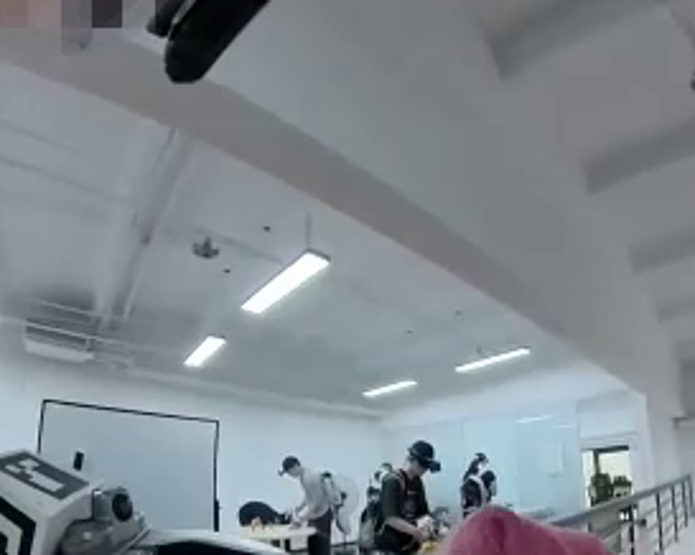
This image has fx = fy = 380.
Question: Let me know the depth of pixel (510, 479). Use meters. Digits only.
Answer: 4.42

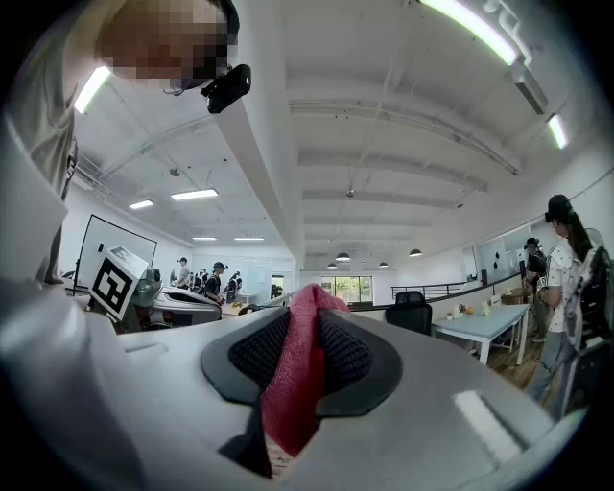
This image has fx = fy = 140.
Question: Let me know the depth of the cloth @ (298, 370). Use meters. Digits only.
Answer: 0.08

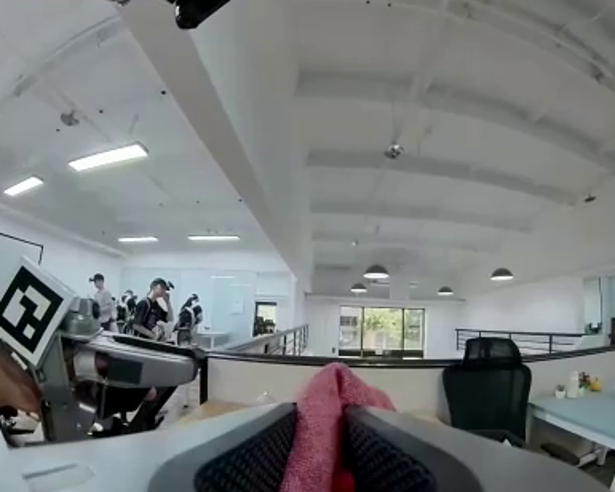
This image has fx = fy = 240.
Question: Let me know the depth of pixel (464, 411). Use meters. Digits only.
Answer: 0.89

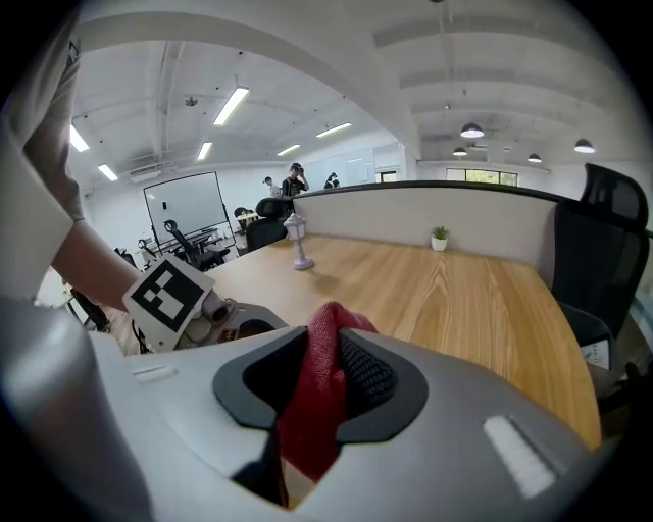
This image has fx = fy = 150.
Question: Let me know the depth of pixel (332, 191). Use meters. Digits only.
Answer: 0.78

